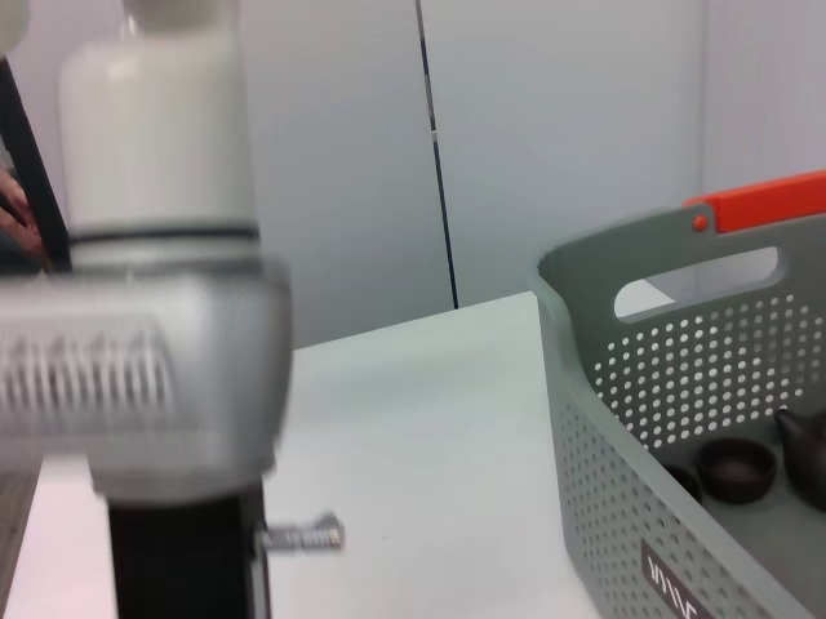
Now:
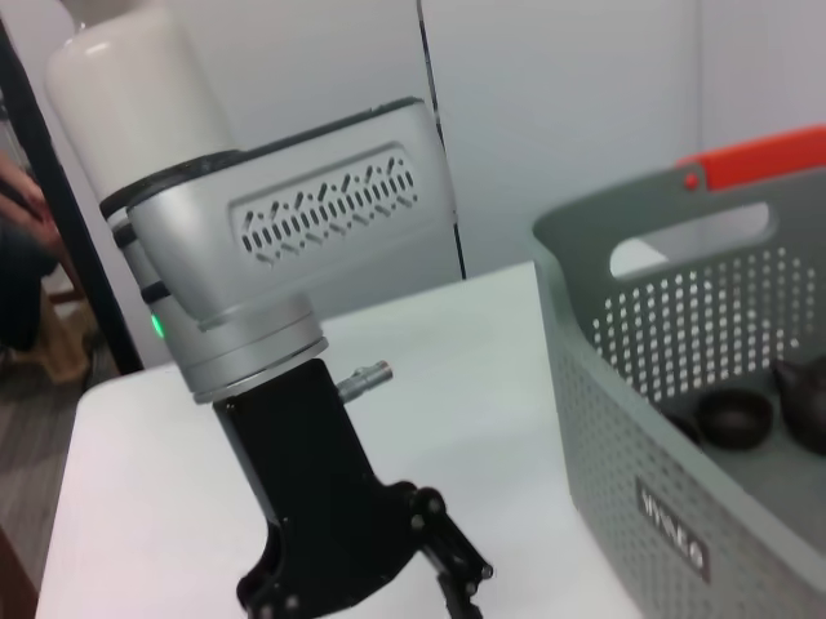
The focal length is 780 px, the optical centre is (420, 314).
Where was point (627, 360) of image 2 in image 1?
[629, 406]
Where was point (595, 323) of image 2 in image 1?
[597, 366]
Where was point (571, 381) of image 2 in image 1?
[572, 429]
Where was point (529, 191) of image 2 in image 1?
[526, 220]
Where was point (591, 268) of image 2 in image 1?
[597, 311]
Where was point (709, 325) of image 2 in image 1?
[713, 371]
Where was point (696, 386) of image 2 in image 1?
[697, 433]
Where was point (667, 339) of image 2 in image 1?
[670, 385]
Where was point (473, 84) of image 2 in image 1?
[473, 110]
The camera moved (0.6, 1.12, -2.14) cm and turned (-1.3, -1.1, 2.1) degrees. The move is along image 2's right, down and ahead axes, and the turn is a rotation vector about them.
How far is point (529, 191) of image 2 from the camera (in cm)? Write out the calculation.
In image 1: (526, 220)
Lens distortion: small
Without the rotation = (526, 220) rotated by (1.3, 1.1, -2.1) degrees = (538, 198)
Disparity in x = 538 - 529 = 9 px, too small to triangulate
Depth ≈ 90.8 cm
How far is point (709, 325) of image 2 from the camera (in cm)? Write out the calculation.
In image 1: (713, 371)
Lens distortion: small
Without the rotation = (713, 371) rotated by (1.3, 1.1, -2.1) degrees = (731, 342)
Disparity in x = 731 - 709 = 22 px
Pixels from centre = 731 - 420 = 311 px
Depth = (focal length · move right - pixels from centre · move ahead) / disparity = (780 · 0.6 - 311 · (-2.14)) / 22 = (468 - (-665.54)) / 22 = 1133.54 / 22 = 51.5 cm
